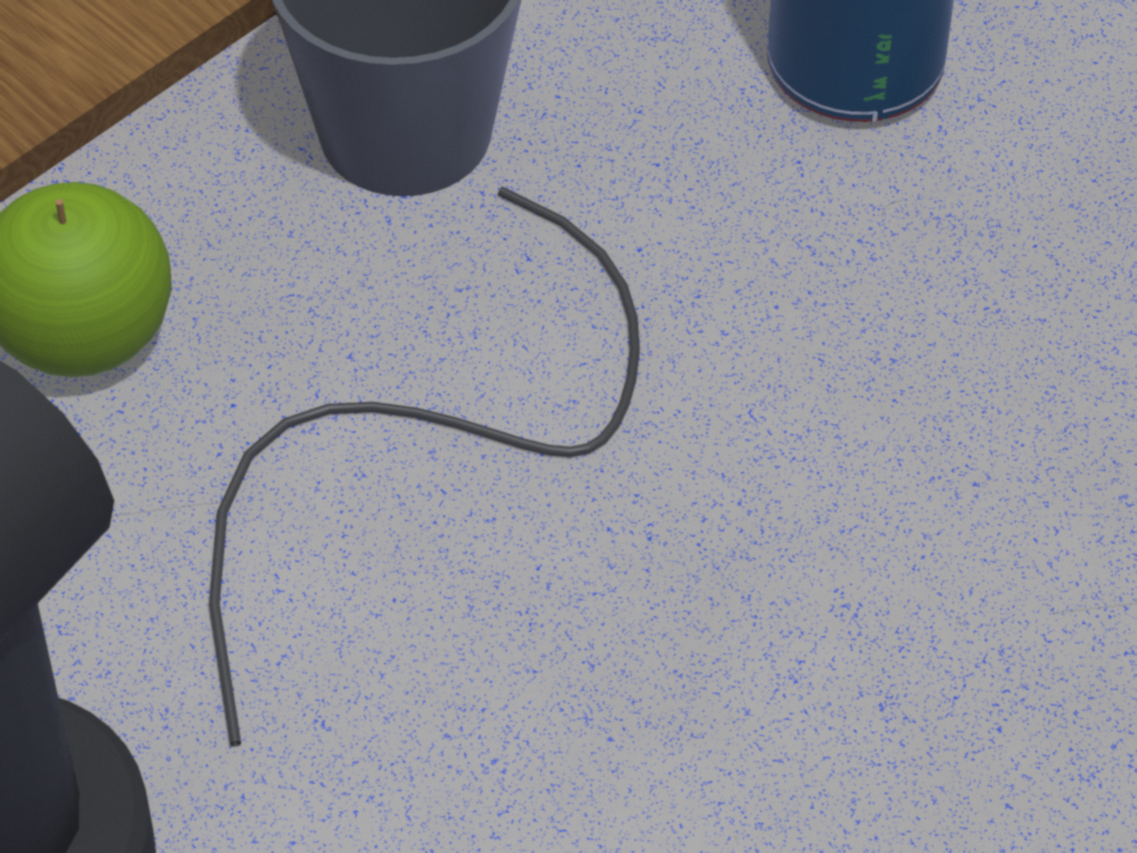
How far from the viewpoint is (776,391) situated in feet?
3.894

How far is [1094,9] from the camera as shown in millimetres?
1294

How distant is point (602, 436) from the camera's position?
1171 mm

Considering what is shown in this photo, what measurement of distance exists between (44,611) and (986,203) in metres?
0.368

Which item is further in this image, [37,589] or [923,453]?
[923,453]

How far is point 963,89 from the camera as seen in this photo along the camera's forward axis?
1.270m

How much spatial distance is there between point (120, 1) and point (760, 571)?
33.4 centimetres

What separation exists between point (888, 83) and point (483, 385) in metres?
0.187

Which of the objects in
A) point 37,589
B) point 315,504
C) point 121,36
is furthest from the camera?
point 121,36

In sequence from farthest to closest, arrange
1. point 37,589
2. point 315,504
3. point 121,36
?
point 121,36, point 315,504, point 37,589

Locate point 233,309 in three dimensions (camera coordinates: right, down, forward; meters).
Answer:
(-0.118, -0.041, 1.208)

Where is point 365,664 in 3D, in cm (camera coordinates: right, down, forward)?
(-6.6, 7.8, 112.0)

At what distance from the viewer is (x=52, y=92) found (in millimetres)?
1246

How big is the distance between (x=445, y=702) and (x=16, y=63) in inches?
12.16

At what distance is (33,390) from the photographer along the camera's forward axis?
912mm

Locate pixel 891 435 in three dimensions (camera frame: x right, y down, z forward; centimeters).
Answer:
(11.0, 0.3, 117.6)

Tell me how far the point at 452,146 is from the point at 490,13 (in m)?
0.052

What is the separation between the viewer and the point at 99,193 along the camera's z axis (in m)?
1.164

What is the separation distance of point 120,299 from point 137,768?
17.3 centimetres

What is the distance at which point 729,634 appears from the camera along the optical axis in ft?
3.701

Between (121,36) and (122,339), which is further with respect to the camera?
(121,36)

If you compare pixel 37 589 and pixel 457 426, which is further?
pixel 457 426

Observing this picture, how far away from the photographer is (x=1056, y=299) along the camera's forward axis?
121.1 cm
